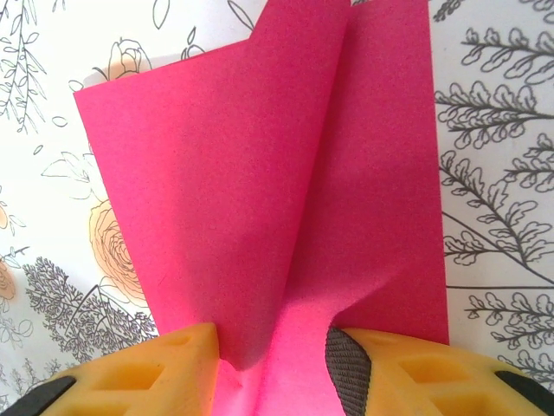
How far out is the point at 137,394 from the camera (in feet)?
0.188

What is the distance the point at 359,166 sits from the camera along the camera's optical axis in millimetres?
70

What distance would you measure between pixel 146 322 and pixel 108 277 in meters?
0.022

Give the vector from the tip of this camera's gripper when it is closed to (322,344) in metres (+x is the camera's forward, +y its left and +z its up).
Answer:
(-0.002, -0.010, -0.001)

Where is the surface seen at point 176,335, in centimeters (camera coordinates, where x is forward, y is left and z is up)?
(8.1, 2.5, -3.1)

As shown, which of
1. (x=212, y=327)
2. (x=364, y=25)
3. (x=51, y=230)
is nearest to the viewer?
(x=364, y=25)

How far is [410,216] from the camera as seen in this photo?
70 millimetres

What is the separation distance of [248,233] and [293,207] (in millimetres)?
15

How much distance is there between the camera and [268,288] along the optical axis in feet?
0.294

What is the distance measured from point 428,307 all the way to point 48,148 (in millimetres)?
127

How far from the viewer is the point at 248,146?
7.8cm

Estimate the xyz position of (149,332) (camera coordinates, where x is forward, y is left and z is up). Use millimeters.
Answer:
(126, 49, -47)

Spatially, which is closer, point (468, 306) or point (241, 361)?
point (468, 306)

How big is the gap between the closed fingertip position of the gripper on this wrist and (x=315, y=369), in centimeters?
1.4

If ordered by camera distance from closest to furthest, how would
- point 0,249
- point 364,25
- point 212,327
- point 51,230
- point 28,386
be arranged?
point 364,25 < point 212,327 < point 51,230 < point 0,249 < point 28,386

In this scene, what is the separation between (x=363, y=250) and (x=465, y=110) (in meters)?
0.035

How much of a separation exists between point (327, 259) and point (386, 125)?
34 mm

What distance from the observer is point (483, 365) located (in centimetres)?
6.4

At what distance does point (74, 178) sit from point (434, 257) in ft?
0.370

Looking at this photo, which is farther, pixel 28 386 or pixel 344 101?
pixel 28 386

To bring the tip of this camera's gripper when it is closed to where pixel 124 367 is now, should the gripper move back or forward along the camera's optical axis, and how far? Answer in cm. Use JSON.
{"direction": "back", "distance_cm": 2.5}

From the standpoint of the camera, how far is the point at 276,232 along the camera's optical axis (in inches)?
3.27

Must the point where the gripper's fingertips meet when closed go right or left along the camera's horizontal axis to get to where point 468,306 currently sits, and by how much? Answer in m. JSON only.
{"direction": "right", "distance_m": 0.039}

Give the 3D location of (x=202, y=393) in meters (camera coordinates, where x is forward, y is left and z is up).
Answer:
(0.076, 0.017, -0.042)

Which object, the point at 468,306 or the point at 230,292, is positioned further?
the point at 230,292

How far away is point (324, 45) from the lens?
6.4 centimetres

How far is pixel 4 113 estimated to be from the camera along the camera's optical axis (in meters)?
0.119
